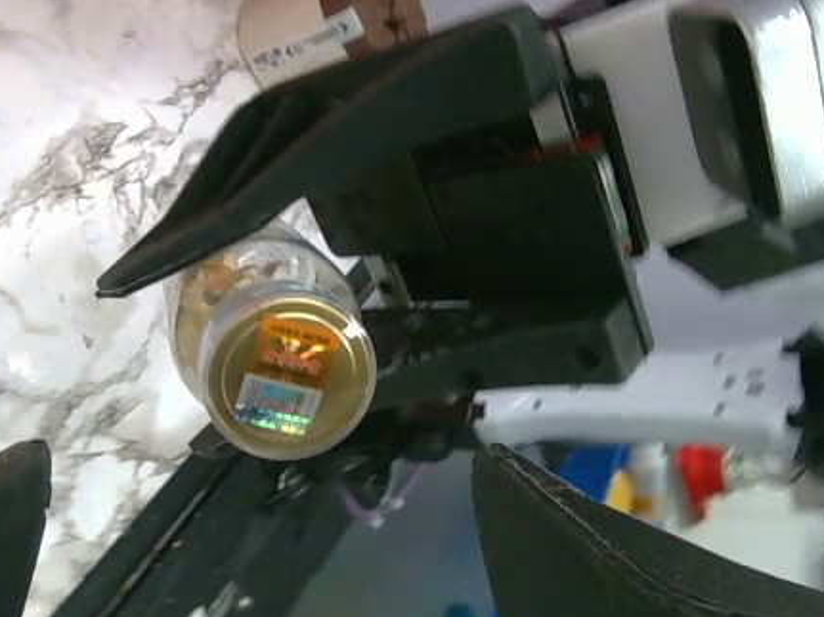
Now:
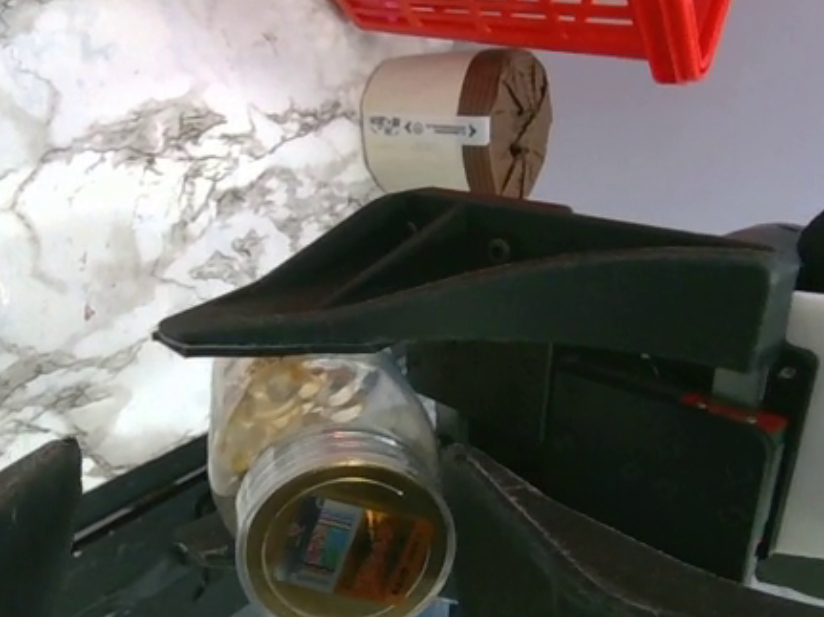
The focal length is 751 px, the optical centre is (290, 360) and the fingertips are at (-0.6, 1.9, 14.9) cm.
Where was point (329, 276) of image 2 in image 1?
[219, 190]
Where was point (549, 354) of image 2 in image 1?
[413, 172]
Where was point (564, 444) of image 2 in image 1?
[462, 239]
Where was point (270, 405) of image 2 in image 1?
[209, 309]
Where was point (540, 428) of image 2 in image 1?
[438, 236]
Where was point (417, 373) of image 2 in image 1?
[336, 241]
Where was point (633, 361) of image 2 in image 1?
[481, 149]
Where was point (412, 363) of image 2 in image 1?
[328, 236]
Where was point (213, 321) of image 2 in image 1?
[135, 261]
